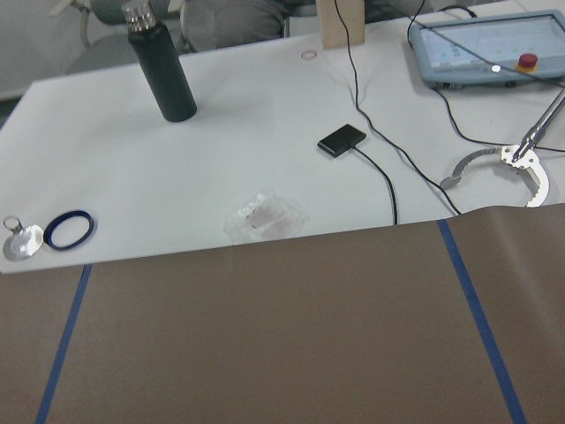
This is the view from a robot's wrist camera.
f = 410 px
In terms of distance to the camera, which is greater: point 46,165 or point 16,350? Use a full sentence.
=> Out of point 46,165 and point 16,350, the one further from the camera is point 46,165.
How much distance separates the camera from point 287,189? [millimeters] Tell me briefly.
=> The range from the camera to point 287,189 is 587 millimetres.
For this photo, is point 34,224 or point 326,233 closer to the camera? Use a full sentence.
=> When point 34,224 and point 326,233 are compared by distance to the camera, the closer is point 326,233.
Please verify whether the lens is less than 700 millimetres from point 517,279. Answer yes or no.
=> yes
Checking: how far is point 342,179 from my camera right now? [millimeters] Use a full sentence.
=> From the viewpoint of this photo, point 342,179 is 584 millimetres away.
